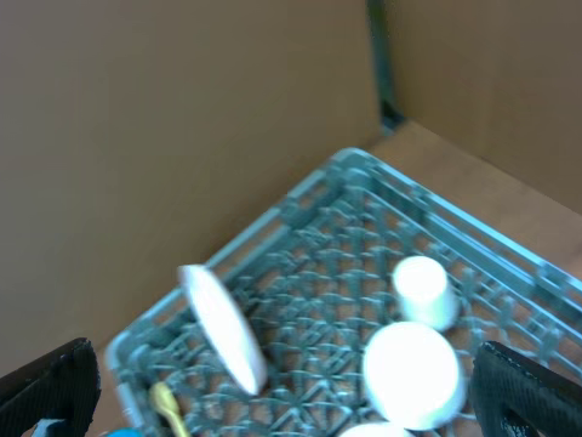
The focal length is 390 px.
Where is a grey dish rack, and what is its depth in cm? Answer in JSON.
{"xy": [304, 267], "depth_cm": 64.1}
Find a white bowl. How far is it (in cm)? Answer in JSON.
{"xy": [412, 370], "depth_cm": 43.1}
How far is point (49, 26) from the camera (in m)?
0.388
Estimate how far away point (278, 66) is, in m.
0.566
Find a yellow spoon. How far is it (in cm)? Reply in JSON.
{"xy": [161, 398], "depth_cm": 55.7}
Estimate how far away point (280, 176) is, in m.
0.690
